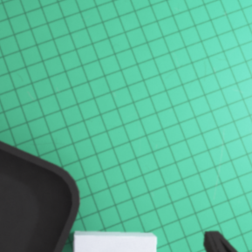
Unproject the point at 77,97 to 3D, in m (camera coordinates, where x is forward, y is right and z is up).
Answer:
(0.407, -0.053, 0.031)

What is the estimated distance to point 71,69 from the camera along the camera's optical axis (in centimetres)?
41.0

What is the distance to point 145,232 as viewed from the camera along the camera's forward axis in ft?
1.298

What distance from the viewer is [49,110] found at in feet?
1.320

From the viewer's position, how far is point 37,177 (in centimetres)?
38.9

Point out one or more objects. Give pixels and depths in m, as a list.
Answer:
- block (114,250): 0.362 m

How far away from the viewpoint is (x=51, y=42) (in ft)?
1.352

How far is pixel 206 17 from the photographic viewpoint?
0.432 metres

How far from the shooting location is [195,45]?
42.7cm

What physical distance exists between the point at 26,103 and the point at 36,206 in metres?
0.110

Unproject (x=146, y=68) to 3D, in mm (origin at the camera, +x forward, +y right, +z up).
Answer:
(418, 22, 64)

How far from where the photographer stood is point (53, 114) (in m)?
0.402
